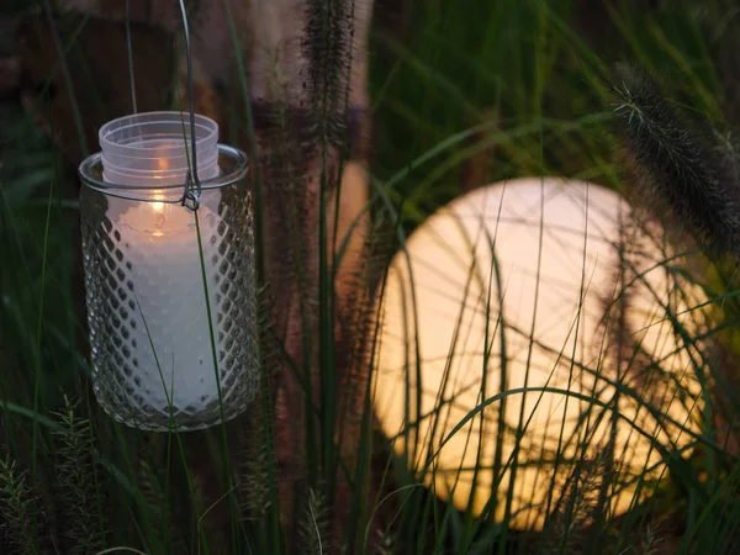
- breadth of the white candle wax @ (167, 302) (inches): 2
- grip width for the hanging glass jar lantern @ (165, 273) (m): 0.09
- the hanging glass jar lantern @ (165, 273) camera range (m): 0.72
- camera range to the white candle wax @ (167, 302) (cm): 73
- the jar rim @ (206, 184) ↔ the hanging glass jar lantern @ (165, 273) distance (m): 0.05
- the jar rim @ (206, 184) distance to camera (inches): 28
